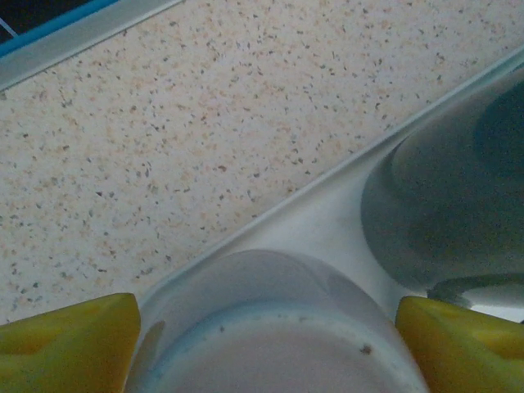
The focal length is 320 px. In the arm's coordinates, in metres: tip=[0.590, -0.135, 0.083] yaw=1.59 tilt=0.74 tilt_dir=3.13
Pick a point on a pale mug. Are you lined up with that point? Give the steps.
Pale mug: at (270, 344)
Going straight down, the gripper lands at: (266, 313)
Gap right in the picture ≈ 0.001 m
Gap up in the picture ≈ -0.003 m
Picture right, in the arm's axes = (cos(yaw), sin(yaw)) = (cos(1.59), sin(1.59)) = (-0.019, 1.000)
Picture up, in the arm's axes = (-sin(yaw), cos(yaw)) = (-1.000, -0.019)
Move = gap right × picture right + gap up × picture up = 0.001 × (-0.019, 1.000) + (-0.003) × (-1.000, -0.019) = (0.003, 0.001) m
New position = tip + move = (0.590, -0.135) + (0.003, 0.001) = (0.593, -0.134) m
Length of the move = √(0.003² + 0.001²) = 0.003 m
Lined up (within 0.02 m)? 0.003 < 0.02, so yes
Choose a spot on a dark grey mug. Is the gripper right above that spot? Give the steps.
Dark grey mug: at (458, 196)
Going straight down, the gripper lands at: (266, 313)
Gap right in the picture ≈ 0.056 m
Gap up in the picture ≈ 0.033 m
Picture right, in the arm's axes = (cos(yaw), sin(yaw)) = (cos(1.59), sin(1.59)) = (-0.019, 1.000)
Picture up, in the arm's axes = (-sin(yaw), cos(yaw)) = (-1.000, -0.019)
Move = gap right × picture right + gap up × picture up = 0.056 × (-0.019, 1.000) + 0.033 × (-1.000, -0.019) = (-0.034, 0.055) m
New position = tip + move = (0.590, -0.135) + (-0.034, 0.055) = (0.556, -0.080) m
Length of the move = √((-0.034)² + 0.055²) = 0.065 m
Lined up (within 0.02 m)? 0.065 ≥ 0.02, so no
